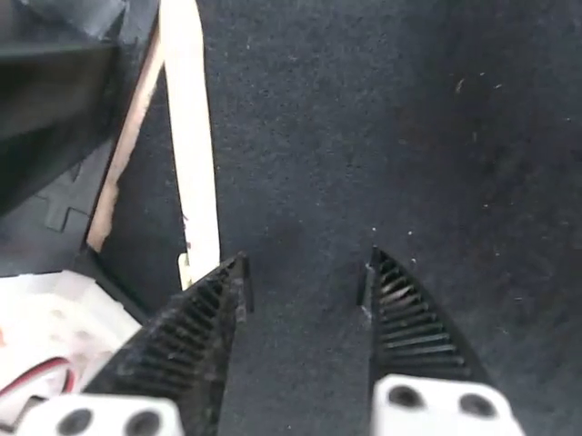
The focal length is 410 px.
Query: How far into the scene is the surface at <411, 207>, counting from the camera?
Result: About 14.2 centimetres
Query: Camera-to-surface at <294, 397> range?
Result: About 17.6 centimetres
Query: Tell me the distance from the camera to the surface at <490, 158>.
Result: About 13.5 centimetres
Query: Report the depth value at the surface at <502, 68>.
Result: About 12.4 centimetres
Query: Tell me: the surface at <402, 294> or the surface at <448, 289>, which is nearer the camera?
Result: The surface at <402, 294>
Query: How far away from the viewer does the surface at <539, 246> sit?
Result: About 15.0 centimetres
